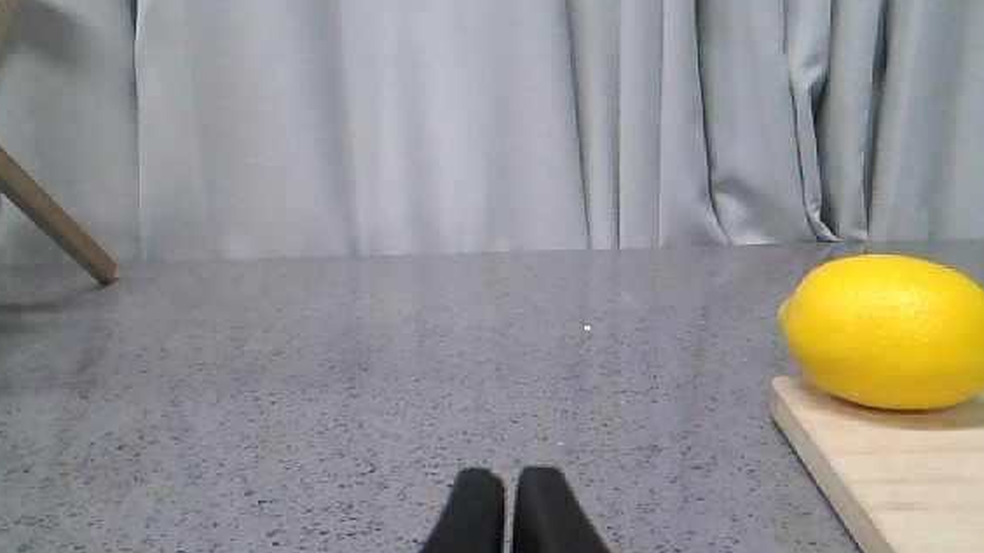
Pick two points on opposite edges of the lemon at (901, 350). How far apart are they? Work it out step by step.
Real span ≈ 6.2 cm
Edges: (901, 257), (901, 409)
Span in pixels = 409 - 257 = 152 px
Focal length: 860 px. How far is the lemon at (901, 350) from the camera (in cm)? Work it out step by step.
Depth = focal length * real span / span in pixels = 860 * 6.2 / 152 = 35.1 cm
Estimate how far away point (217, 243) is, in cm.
72.0
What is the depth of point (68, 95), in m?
0.684
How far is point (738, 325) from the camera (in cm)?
53.1
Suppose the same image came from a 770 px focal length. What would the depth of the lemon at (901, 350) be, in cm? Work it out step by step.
Depth = focal length * real span / span in pixels = 770 * 6.2 / 152 = 31.4 cm
